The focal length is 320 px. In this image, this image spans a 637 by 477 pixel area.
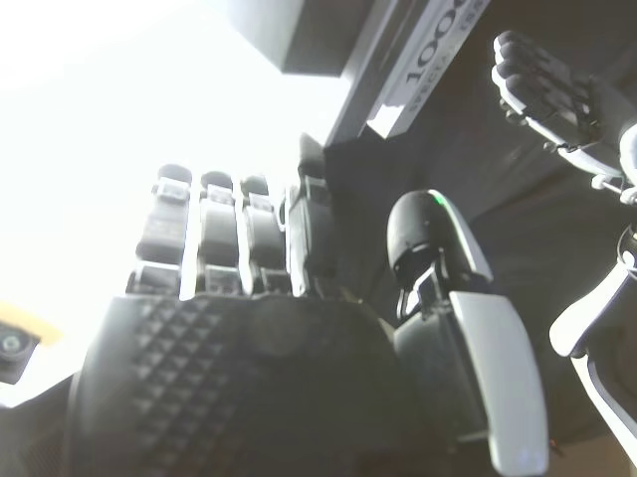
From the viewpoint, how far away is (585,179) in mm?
595
